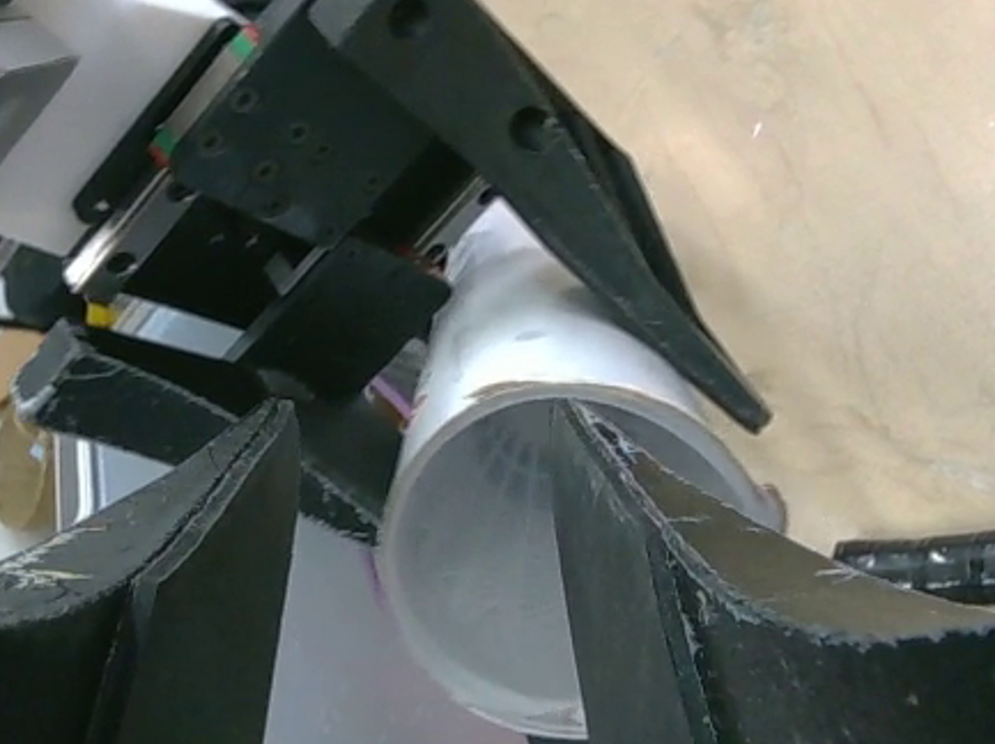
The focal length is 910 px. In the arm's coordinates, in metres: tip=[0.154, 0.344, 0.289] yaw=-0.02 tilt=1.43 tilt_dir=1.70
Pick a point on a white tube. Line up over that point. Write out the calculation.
White tube: at (527, 338)
Spot straight below the gripper: (426, 418)
Error right in the picture ≈ 0.005 m
Error up in the picture ≈ 0.020 m
Picture right, in the arm's axes = (cos(yaw), sin(yaw)) = (cos(-0.02), sin(-0.02)) = (1.000, -0.020)
Picture up, in the arm's axes = (-sin(yaw), cos(yaw)) = (0.020, 1.000)
Move = error right · picture right + error up · picture up = 0.005 · (1.000, -0.020) + 0.020 · (0.020, 1.000) = (0.005, 0.020) m
Target = tip + move = (0.154, 0.344) + (0.005, 0.020) = (0.159, 0.364) m
Distance to move = √(0.005² + 0.020²) = 0.021 m
Lined up before the move (within 0.02 m)? 0.021 ≥ 0.02, so no
